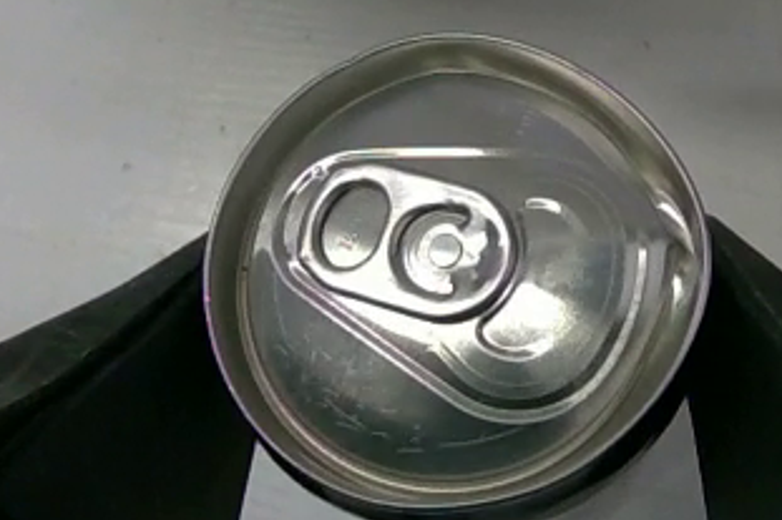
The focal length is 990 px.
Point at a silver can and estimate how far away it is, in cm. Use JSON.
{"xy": [461, 247], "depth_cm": 11.3}
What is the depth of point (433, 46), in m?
0.126
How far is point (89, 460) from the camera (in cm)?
8.0
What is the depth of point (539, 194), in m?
0.117
